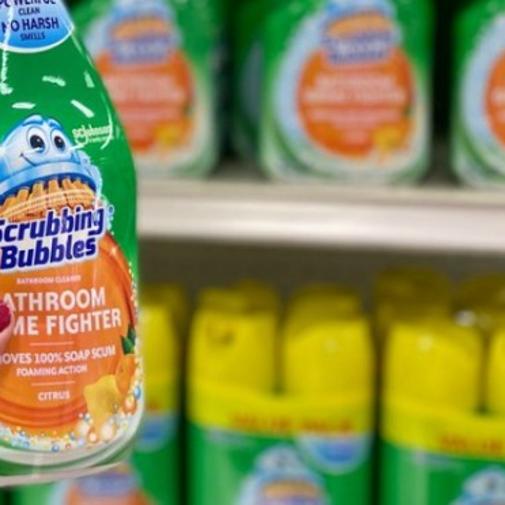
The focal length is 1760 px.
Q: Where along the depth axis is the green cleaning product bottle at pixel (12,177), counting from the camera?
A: 71.5 cm
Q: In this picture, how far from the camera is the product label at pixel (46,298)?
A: 71.6 cm
